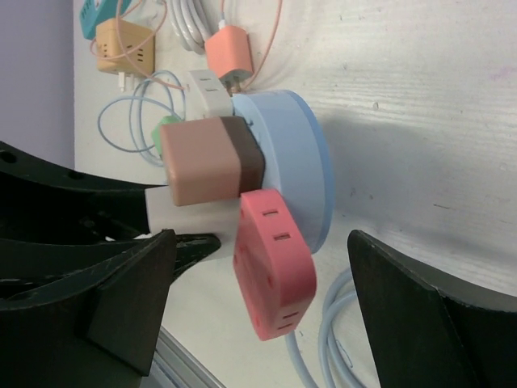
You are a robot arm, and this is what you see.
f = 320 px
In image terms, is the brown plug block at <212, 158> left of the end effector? Yes
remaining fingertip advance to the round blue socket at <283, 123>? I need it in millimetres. I'd say 43 mm.
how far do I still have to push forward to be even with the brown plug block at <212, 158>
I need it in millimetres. Approximately 27 mm.
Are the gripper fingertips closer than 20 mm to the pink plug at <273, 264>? No
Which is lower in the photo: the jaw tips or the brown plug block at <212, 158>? The jaw tips are lower in the photo.
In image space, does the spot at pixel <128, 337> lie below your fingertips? Yes.
